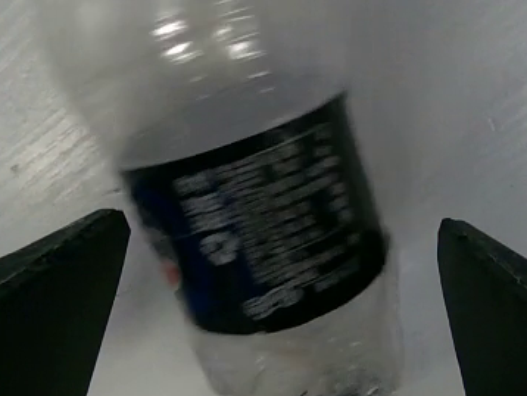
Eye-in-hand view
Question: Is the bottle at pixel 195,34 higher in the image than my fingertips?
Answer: Yes.

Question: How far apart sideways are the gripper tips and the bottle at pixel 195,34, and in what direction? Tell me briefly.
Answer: Roughly 2.3 cm left.

